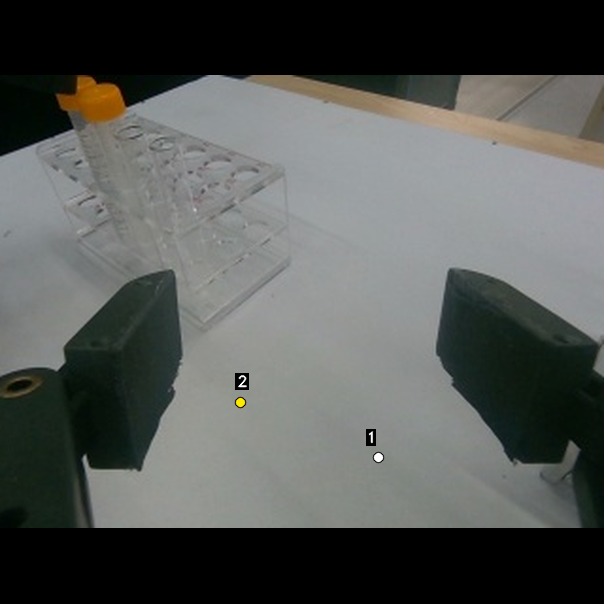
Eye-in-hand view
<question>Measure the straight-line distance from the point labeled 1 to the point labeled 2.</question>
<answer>7.2 centimeters</answer>
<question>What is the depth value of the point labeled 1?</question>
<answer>18.8 centimeters</answer>
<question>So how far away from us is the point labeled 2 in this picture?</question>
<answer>20.9 centimeters</answer>
